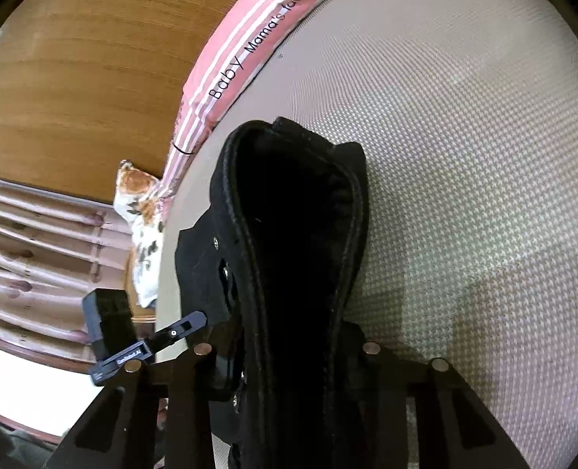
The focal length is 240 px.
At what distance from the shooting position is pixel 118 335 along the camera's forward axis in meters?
0.211

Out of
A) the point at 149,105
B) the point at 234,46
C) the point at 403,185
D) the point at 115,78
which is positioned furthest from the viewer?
the point at 149,105

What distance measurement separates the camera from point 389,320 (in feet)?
0.332

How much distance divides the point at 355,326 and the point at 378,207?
6.3cm

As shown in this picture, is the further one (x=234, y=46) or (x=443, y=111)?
(x=234, y=46)

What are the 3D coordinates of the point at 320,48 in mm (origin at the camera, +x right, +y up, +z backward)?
(36, 205, -201)

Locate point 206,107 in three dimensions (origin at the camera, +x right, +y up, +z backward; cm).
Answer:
(-15.6, 24.5, -39.0)

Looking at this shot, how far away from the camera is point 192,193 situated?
49.4cm

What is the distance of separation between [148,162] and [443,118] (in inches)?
38.82

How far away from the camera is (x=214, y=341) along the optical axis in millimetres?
84

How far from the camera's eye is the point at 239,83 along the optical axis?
1.139 feet

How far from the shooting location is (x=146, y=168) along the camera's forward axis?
839 millimetres

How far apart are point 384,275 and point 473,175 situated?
0.214 ft

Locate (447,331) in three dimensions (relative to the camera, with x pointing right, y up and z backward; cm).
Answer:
(6.6, -3.9, -7.7)

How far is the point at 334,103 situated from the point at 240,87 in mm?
269

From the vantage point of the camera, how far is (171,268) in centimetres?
56.5

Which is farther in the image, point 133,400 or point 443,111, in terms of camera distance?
point 443,111

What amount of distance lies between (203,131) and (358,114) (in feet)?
1.357

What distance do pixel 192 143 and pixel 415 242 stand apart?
0.528 metres

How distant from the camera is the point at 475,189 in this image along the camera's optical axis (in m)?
0.079

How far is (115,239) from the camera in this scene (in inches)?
41.80

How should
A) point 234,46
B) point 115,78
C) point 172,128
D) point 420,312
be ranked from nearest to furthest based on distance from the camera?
point 420,312
point 234,46
point 115,78
point 172,128

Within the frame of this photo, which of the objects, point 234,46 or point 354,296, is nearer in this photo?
point 354,296
